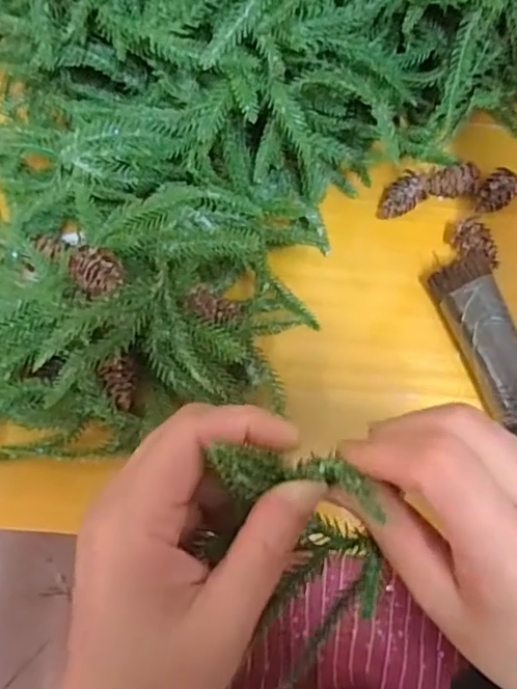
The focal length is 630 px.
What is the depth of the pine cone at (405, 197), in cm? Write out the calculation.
Edges: (376, 216), (425, 176)
Real size ≈ 4.1 cm
Apparent size = √((425 - 376)² + (216 - 176)²) = 63 px
Depth = focal length × real size / apparent size = 630 × 4.1 / 63 = 41.0 cm
